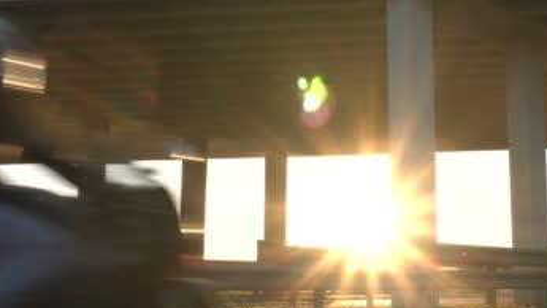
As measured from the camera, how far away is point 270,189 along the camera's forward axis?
4263cm

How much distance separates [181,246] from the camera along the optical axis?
162 inches

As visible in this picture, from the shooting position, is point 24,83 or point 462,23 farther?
point 462,23

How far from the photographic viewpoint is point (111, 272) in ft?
12.1

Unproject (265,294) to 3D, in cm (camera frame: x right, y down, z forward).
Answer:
(-10, 177, 1134)

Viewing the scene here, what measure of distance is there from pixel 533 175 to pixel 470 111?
12019mm

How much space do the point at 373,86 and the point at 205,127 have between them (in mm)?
11118

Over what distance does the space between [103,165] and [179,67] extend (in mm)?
23341

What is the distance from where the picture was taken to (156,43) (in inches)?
938

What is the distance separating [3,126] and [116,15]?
56.3 feet

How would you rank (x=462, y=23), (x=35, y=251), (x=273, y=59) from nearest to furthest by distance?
1. (x=35, y=251)
2. (x=462, y=23)
3. (x=273, y=59)

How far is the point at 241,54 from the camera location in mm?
25095

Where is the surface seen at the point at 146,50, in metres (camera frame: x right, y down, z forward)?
(-3.43, -2.82, 24.66)

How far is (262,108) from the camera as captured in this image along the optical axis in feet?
109

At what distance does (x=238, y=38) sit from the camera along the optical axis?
23310 millimetres

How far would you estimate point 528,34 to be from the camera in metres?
21.8

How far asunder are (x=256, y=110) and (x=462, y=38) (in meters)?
12.3

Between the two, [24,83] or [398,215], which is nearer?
[24,83]

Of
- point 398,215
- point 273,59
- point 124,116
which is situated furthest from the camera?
point 273,59

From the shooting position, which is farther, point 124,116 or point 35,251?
point 124,116

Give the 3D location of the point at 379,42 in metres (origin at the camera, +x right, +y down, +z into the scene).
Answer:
(2.78, -2.93, 23.36)

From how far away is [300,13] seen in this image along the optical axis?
68.1ft

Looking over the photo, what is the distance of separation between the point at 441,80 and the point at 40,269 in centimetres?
2533
